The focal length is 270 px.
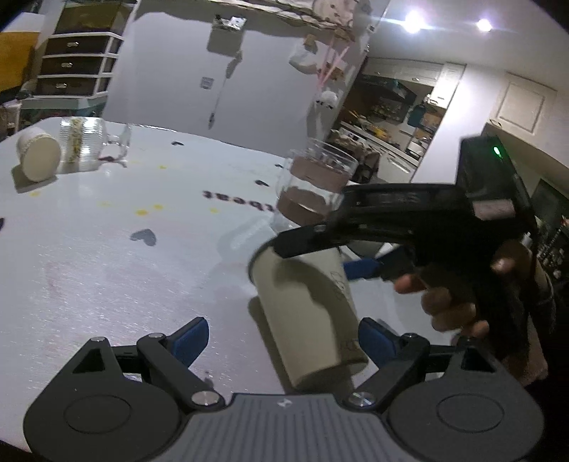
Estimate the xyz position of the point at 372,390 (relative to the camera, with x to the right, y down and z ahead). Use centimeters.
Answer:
(2.5, 3.6, 6.4)

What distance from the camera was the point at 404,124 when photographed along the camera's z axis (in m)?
2.70

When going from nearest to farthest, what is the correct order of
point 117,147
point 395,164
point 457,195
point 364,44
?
point 457,195, point 117,147, point 364,44, point 395,164

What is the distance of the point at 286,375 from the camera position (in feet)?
0.62

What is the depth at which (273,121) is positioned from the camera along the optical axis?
1193 mm

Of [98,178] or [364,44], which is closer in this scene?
[98,178]

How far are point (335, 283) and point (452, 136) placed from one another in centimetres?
216.9

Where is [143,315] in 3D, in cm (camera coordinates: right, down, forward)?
(-10.7, 4.4, 18.0)

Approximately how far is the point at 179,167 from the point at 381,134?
9.719ft

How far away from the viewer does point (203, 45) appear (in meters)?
0.87

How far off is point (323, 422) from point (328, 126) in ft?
4.70

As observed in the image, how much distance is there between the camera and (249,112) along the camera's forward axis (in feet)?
3.74

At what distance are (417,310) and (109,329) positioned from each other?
367 millimetres

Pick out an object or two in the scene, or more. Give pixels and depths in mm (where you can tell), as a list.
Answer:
- glass mug (84, 142)
- beige paper cup (313, 313): 170 mm
- white table (107, 270): 195 mm
- brown band (323, 174)

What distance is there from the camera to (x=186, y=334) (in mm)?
113

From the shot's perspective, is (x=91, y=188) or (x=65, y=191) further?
(x=91, y=188)

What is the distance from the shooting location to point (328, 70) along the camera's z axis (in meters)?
1.05

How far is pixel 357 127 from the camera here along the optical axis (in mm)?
2883
